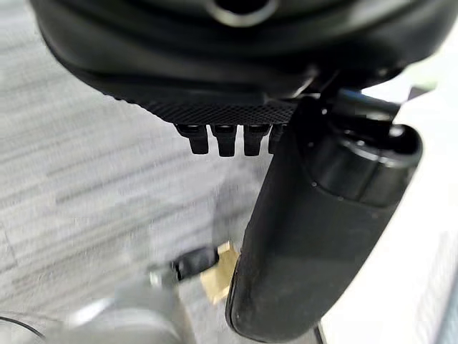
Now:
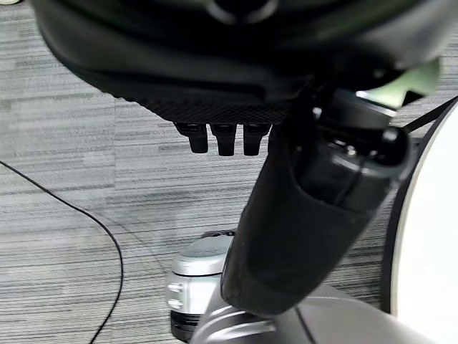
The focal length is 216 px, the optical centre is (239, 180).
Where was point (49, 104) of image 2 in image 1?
out of view
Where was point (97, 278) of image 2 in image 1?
out of view
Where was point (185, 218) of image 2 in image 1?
[119, 268]
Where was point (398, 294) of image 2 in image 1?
hidden
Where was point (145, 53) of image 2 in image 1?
on the gripper
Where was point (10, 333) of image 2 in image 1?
out of view
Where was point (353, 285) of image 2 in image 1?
hidden
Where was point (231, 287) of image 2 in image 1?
on the gripper
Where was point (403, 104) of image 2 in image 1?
on the gripper
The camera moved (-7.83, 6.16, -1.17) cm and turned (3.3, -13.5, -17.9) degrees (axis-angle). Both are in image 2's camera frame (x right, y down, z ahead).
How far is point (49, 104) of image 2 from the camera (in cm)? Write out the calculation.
Match in image 1: out of view, so can't triangulate
Depth by eye ≈ 65.9 cm
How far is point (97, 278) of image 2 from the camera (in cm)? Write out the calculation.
Match in image 1: out of view, so can't triangulate
Depth by eye ≈ 57.6 cm
